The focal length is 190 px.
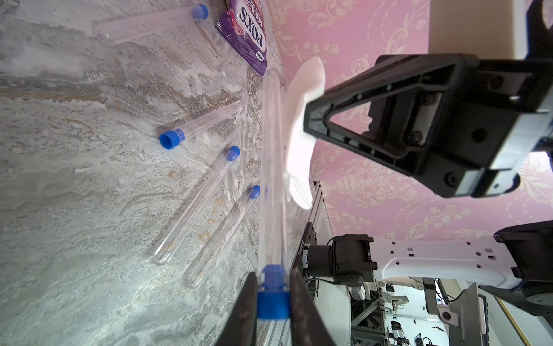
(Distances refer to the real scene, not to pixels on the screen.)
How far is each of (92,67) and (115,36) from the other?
0.124 ft

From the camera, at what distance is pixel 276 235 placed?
0.10 meters

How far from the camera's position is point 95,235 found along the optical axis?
13.5 cm

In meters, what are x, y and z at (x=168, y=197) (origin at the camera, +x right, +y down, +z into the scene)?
(-0.102, 0.024, 0.186)

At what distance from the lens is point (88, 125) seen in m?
0.14

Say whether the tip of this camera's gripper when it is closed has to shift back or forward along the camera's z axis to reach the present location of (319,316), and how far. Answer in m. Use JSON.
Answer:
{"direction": "back", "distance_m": 0.028}

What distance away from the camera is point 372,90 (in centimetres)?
11.1

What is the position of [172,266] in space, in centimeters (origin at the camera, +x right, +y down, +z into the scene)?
(-9.4, 8.4, 18.0)

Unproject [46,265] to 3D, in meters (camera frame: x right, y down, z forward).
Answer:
(-0.133, 0.052, 0.113)

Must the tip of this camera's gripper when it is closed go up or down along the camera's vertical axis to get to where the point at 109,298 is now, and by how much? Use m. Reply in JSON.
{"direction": "down", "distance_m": 0.034}

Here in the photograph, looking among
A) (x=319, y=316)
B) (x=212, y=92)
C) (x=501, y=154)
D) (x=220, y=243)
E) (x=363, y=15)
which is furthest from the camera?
(x=363, y=15)

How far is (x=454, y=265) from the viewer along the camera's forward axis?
12.40 inches

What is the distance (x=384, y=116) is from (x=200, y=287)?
0.736 ft

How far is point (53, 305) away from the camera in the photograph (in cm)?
11.3

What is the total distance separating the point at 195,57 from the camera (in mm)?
248

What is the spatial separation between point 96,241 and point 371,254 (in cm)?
40.5

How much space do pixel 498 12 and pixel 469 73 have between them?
0.094 ft

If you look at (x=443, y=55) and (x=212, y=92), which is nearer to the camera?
(x=443, y=55)

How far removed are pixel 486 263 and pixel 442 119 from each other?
1.123 feet

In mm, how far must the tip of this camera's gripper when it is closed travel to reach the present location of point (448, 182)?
110

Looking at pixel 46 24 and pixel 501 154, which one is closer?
pixel 501 154

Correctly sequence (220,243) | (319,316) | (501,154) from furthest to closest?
(220,243) > (501,154) > (319,316)

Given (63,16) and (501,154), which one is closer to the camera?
(501,154)

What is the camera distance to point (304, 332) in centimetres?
6.1

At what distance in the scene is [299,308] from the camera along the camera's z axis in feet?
0.23

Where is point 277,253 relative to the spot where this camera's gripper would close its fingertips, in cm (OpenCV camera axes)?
(0.2, -1.2, 0.1)

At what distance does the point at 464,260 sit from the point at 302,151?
37.8 cm
